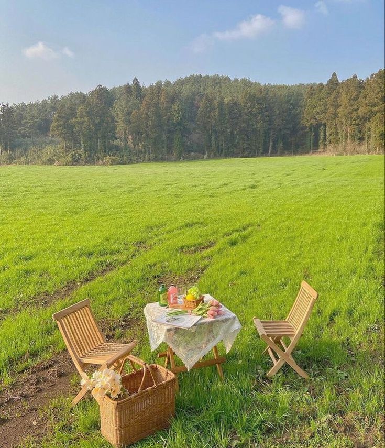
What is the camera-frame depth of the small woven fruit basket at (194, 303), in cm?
400.8
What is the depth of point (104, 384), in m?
2.900
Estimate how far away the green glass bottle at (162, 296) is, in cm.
417.6
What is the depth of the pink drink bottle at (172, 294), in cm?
419.5
